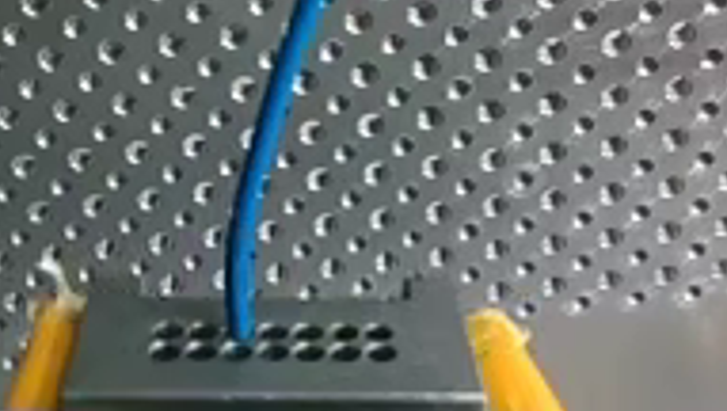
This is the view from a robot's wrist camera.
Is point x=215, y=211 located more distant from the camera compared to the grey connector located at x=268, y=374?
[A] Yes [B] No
[A]
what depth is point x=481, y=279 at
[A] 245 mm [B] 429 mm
[B]
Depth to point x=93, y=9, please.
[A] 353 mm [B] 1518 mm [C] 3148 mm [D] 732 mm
[A]
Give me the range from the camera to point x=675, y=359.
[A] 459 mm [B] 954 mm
[A]
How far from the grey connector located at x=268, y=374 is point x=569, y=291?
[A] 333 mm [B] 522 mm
[A]
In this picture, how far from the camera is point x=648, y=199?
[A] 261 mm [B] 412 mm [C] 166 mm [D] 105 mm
[B]
